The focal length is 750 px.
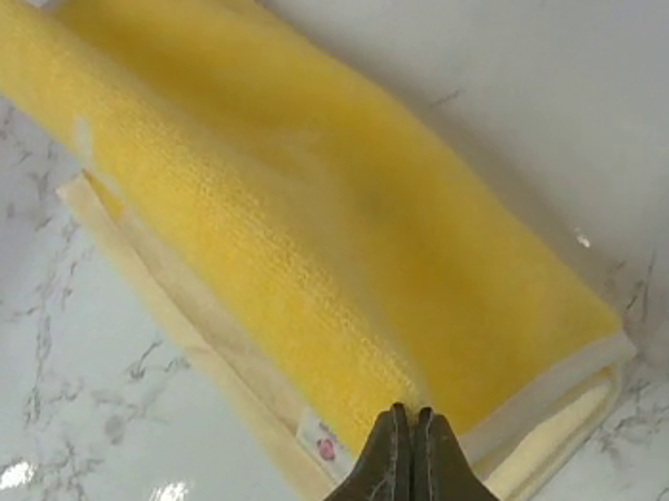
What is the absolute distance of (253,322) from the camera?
179mm

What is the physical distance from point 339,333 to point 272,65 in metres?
0.13

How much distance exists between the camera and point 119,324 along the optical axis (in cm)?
35.1

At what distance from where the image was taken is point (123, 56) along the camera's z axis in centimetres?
29.0

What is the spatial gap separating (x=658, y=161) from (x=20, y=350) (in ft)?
1.05

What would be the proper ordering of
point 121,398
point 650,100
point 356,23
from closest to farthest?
point 650,100, point 356,23, point 121,398

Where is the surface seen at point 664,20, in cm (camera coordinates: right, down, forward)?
(9.9, -6.9, 22.1)

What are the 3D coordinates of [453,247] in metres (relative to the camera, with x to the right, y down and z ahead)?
(0.034, -0.001, 0.212)

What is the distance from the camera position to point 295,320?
0.17 m

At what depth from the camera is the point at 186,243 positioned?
197 millimetres

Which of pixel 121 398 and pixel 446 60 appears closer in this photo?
pixel 446 60

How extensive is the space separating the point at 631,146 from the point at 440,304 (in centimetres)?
8.2

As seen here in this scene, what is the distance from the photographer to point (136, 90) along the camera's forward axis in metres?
0.23

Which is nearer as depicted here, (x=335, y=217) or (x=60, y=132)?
(x=335, y=217)

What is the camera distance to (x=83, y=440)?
0.36 m

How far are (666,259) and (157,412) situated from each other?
22.2cm

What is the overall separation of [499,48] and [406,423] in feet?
0.52

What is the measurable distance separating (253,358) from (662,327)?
0.506 feet

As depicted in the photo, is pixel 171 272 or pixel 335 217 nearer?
pixel 335 217

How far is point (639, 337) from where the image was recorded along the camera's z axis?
21.4cm

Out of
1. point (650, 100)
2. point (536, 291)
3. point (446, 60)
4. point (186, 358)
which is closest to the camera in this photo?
point (536, 291)

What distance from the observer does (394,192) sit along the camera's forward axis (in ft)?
0.76

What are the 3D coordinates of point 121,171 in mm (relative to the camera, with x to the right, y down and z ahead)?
(-58, -21, 216)
